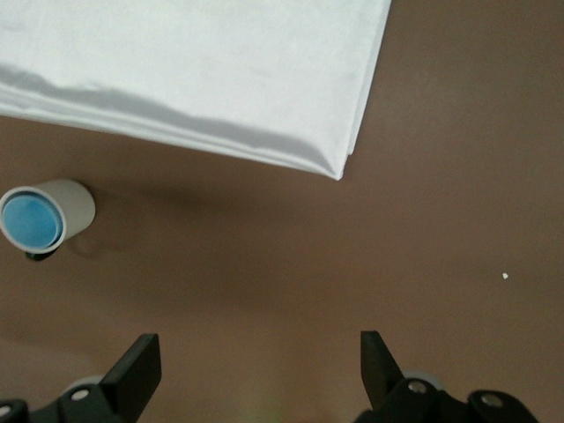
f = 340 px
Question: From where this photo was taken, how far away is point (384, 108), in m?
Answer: 0.490

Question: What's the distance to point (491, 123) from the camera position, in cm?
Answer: 49.1

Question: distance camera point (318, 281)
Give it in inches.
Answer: 22.3

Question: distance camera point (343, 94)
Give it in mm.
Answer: 480

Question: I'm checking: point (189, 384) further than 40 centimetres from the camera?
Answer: yes

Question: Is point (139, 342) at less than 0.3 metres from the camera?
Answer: yes

